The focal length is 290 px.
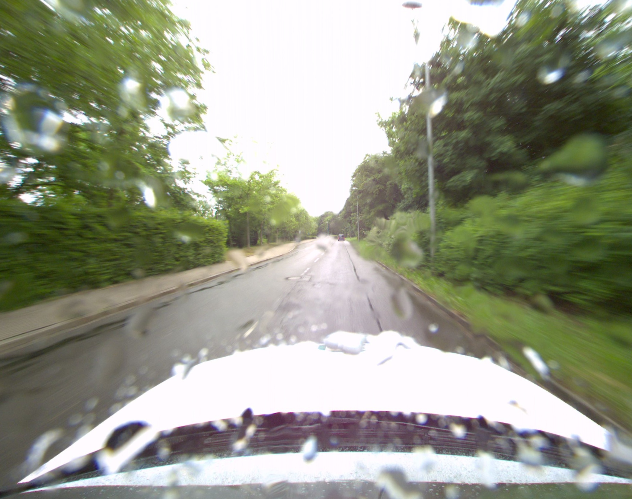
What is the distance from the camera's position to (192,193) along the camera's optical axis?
91.1 feet

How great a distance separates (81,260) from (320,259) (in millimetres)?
11661

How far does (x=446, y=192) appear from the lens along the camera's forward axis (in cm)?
1310

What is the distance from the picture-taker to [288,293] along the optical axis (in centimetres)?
789

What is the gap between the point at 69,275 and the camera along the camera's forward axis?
8.35 metres

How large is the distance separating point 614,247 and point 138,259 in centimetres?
1238

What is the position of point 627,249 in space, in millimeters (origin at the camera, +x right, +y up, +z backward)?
(3738, -9, -3229)

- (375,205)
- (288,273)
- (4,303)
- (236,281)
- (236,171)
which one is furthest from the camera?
(375,205)

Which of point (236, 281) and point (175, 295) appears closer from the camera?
point (175, 295)

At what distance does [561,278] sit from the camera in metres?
3.97

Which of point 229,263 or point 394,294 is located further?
point 229,263

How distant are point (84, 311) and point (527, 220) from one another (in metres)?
9.01

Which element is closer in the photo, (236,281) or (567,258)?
(567,258)

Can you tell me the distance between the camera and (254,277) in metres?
11.4

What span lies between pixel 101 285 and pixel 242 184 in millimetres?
20846

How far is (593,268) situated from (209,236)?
51.4 feet

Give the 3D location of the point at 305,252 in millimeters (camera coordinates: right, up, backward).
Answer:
(-796, -256, -26195)

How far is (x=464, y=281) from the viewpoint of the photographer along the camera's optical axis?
6862mm

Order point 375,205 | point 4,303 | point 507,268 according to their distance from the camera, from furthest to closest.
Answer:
point 375,205
point 4,303
point 507,268

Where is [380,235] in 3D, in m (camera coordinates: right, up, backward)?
(4.95, 1.06, -21.71)

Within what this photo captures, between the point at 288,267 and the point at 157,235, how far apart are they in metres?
5.70

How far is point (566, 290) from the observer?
4.23 meters

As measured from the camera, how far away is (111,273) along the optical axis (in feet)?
32.1
